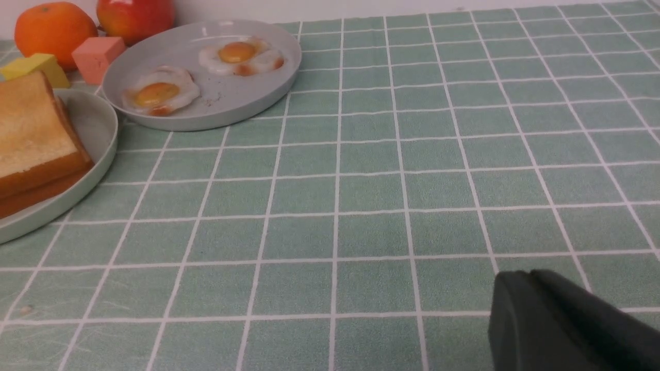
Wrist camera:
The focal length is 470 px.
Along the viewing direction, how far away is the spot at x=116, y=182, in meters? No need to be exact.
about 0.36 metres

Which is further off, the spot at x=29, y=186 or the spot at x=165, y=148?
the spot at x=165, y=148

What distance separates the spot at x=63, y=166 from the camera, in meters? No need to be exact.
about 0.33 metres

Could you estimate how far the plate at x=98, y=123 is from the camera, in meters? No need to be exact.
about 0.40 metres

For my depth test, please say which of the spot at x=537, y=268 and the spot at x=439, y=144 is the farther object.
the spot at x=439, y=144

